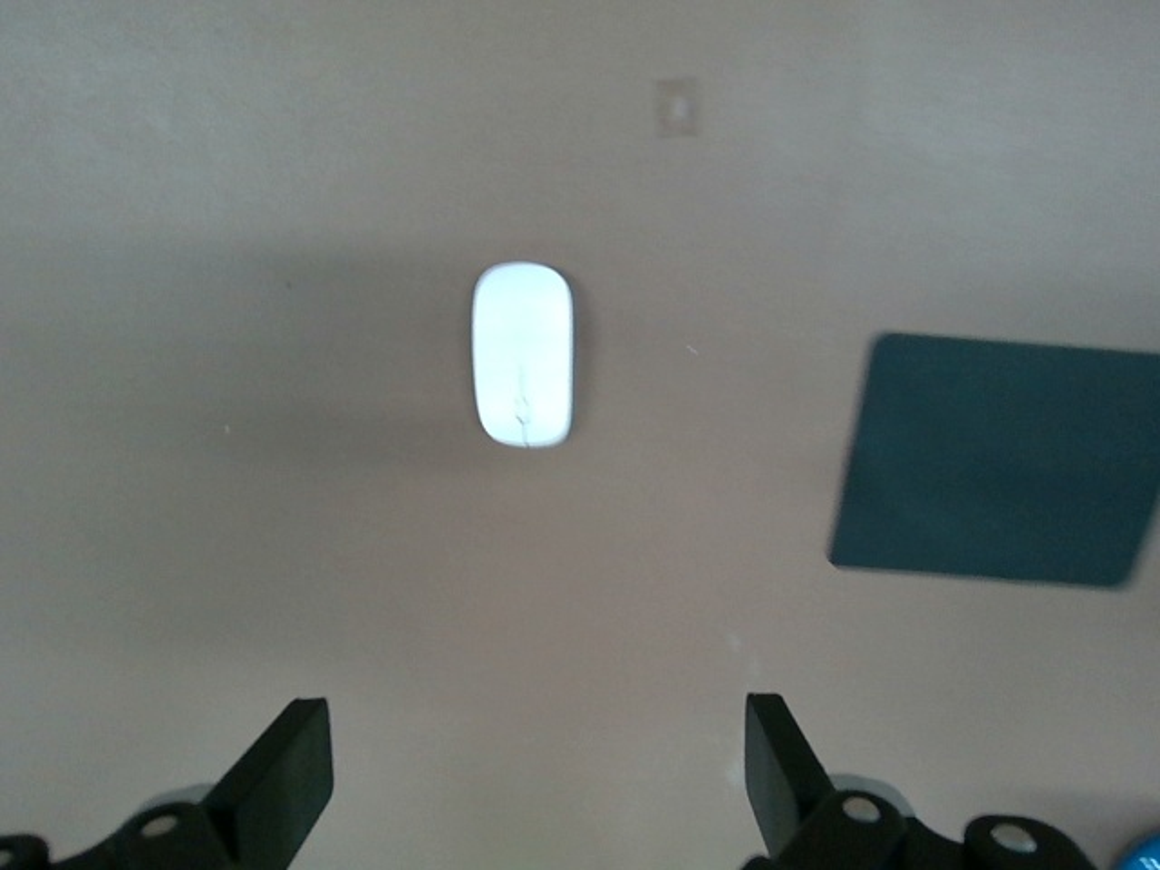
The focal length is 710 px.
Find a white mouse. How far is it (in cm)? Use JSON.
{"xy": [521, 309], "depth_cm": 42.2}
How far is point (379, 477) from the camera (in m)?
0.474
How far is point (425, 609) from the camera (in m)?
0.508
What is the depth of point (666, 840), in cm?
57.4
